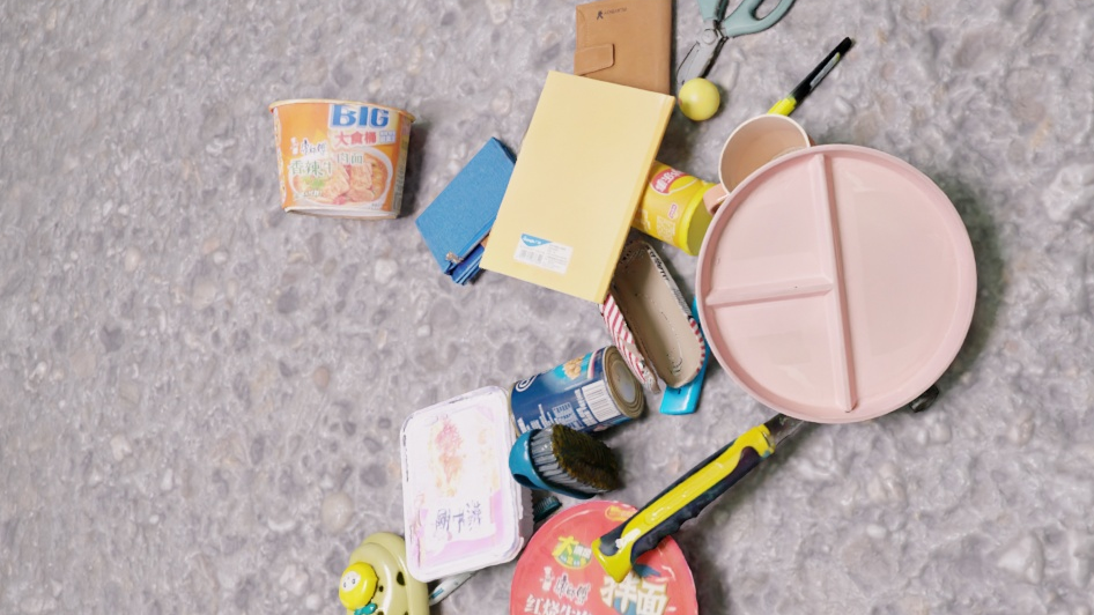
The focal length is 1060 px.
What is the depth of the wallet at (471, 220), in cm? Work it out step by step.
Opposite edges: (491, 138), (445, 274)
Actual size ≈ 15.2 cm
Apparent size = √((491 − 445)² + (274 − 138)²) = 144 px
Distance = focal length × actual size ÷ apparent size = 1060 × 15.2 ÷ 144 = 111.9 cm
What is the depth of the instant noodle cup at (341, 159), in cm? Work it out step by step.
Opposite edges: (277, 159), (407, 159)
Actual size ≈ 14.0 cm
Apparent size = 407 − 277 = 130 px
Distance = focal length × actual size ÷ apparent size = 1060 × 14.0 ÷ 130 = 114.2 cm
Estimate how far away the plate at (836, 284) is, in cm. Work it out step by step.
Opposite edges: (696, 284), (977, 284)
Actual size ≈ 23.3 cm
Apparent size = 977 − 696 = 281 px
Distance = focal length × actual size ÷ apparent size = 1060 × 23.3 ÷ 281 = 87.9 cm
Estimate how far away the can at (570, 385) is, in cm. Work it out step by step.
Opposite edges: (515, 426), (641, 383)
Actual size ≈ 12.7 cm
Apparent size = √((641 − 515)² + (426 − 383)²) = 133 px
Distance = focal length × actual size ÷ apparent size = 1060 × 12.7 ÷ 133 = 101.2 cm
